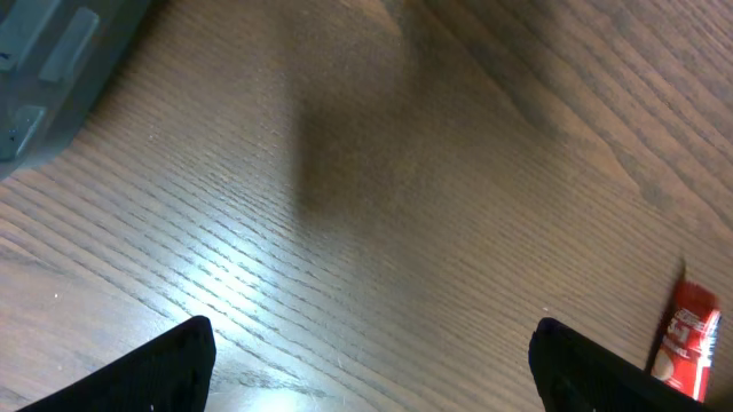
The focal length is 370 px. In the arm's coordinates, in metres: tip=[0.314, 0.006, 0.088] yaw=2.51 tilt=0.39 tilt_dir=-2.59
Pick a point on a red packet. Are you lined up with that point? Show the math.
Red packet: at (683, 362)
Where the gripper would land: (338, 252)
Error right in the picture ≈ 0.203 m
Error up in the picture ≈ -0.069 m
Picture right, in the arm's axes = (cos(yaw), sin(yaw)) = (cos(2.51), sin(2.51)) = (-0.807, 0.590)
Picture up, in the arm's axes = (-sin(yaw), cos(yaw)) = (-0.590, -0.807)
Move = error right × picture right + error up × picture up = 0.203 × (-0.807, 0.590) + (-0.069) × (-0.590, -0.807) = (-0.123, 0.175) m
Goal = tip + move = (0.314, 0.006) + (-0.123, 0.175) = (0.191, 0.181) m
Distance to move = √((-0.123)² + 0.175²) = 0.214 m
Lined up (within 0.02 m)? 0.214 ≥ 0.02, so no
